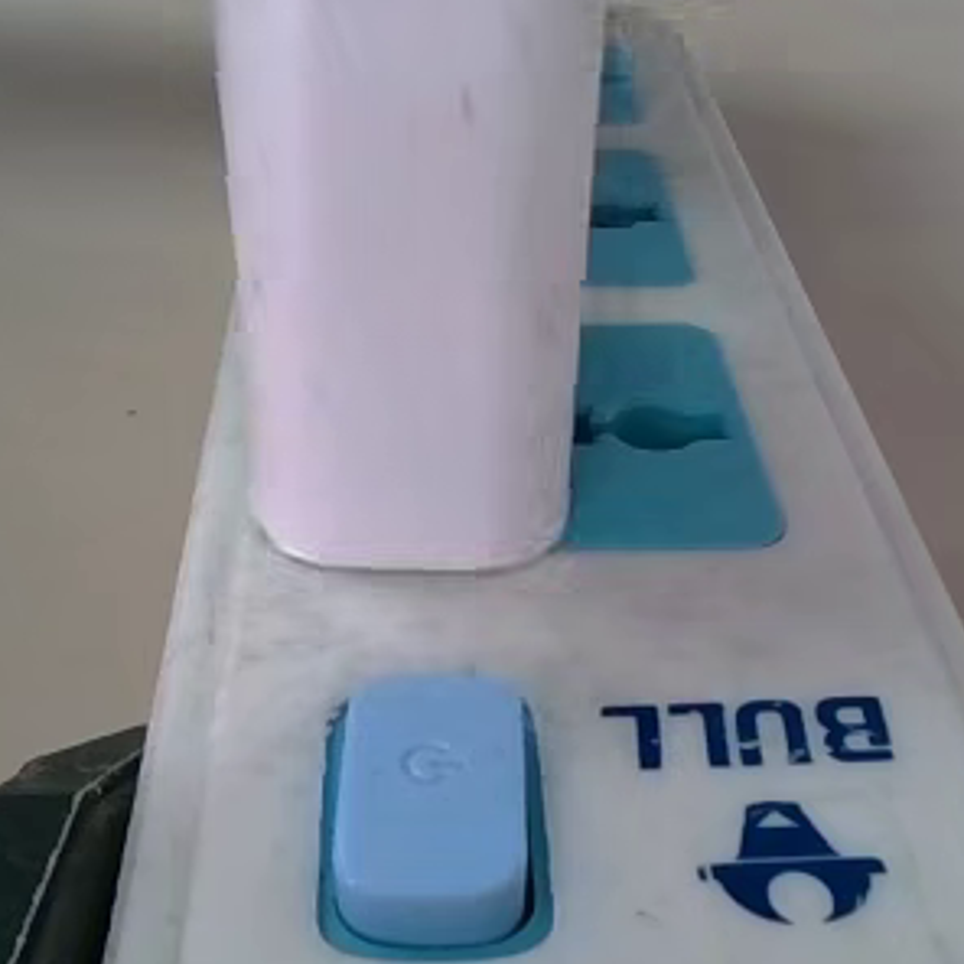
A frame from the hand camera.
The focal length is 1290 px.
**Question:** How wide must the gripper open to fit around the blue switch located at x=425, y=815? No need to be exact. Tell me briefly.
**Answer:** In reality, the blue switch located at x=425, y=815 is 1 centimeter wide.

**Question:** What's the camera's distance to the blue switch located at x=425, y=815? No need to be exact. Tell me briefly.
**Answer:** The blue switch located at x=425, y=815 lies at roughly 7 centimeters from the camera.

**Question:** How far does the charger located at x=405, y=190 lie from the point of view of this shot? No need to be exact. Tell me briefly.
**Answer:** The charger located at x=405, y=190 has a depth from the camera of 7 centimeters.

